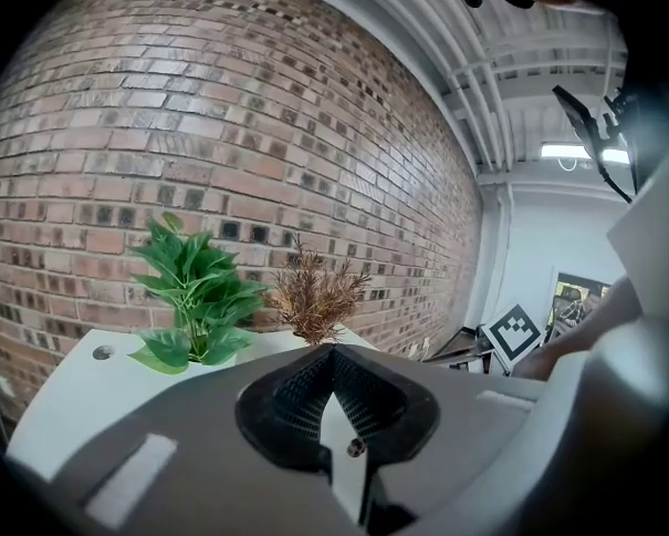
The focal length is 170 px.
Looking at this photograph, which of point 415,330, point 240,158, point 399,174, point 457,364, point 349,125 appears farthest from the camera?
point 415,330

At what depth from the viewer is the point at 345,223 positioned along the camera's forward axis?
56.9cm

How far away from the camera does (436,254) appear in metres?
1.09

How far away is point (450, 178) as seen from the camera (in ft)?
3.69

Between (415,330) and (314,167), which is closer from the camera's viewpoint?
(314,167)

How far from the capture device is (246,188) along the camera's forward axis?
366 millimetres

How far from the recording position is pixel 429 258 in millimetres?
1032

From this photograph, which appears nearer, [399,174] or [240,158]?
[240,158]

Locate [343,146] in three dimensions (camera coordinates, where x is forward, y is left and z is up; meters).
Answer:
(0.505, -0.033, 0.422)

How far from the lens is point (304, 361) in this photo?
0.08 meters

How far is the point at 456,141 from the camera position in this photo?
1.20 meters

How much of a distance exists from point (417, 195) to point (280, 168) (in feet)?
2.46

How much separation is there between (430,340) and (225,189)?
1.81 meters

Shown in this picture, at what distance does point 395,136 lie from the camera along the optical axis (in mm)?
652

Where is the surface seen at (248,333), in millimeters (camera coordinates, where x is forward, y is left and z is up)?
(204, 118, -91)

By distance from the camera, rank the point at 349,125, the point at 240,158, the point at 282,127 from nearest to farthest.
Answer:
1. the point at 240,158
2. the point at 282,127
3. the point at 349,125

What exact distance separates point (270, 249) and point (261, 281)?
0.09 m

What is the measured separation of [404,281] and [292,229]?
0.67m

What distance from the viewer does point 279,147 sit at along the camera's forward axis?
15.28 inches

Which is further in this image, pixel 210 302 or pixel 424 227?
pixel 424 227

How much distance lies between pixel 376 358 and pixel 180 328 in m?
0.29

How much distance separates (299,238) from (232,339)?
342 millimetres

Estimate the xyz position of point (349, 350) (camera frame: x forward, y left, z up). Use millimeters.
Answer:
(98, -10, -52)
